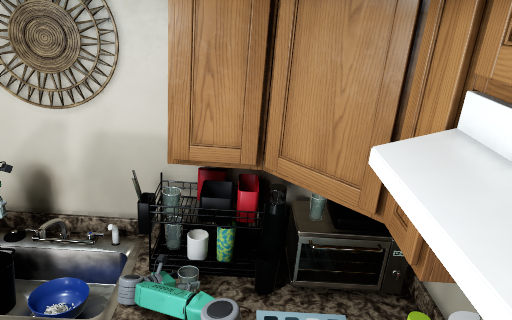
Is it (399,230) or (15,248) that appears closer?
(399,230)

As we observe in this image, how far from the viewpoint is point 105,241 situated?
5.490 ft

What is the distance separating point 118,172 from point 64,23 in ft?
1.902

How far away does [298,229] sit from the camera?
1416 mm

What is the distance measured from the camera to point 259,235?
5.708 feet

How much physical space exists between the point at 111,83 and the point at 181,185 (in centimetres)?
47.5

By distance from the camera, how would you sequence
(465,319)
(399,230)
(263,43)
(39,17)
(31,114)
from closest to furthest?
(399,230) → (465,319) → (263,43) → (39,17) → (31,114)

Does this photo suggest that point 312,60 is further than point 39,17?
No

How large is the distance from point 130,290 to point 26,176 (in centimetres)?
78.9

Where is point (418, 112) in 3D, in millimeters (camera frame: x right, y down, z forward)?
(342, -100, 867)

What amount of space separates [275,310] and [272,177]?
51.9 cm

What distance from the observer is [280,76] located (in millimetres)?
1166

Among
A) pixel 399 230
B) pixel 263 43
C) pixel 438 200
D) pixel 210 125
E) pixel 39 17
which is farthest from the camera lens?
pixel 39 17

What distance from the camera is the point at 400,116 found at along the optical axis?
96.5cm

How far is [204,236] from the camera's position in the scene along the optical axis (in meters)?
1.579

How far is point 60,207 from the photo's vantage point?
170.0 centimetres

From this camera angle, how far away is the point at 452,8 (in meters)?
0.761

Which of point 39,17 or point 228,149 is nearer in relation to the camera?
point 228,149

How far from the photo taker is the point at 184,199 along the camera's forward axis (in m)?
1.696

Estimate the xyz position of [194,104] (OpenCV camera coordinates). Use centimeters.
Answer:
(-18.4, -16.6, 123.1)

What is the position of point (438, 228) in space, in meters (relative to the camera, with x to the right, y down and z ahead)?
(0.209, 0.078, 0.470)

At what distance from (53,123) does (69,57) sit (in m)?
0.269

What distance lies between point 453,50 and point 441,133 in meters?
0.153
